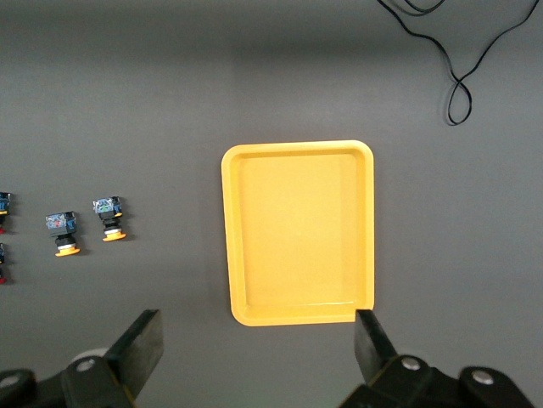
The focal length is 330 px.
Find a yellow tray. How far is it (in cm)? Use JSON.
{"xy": [299, 199], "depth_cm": 60.5}
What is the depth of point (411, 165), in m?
0.60
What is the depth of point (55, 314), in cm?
64.7
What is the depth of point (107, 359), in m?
0.11
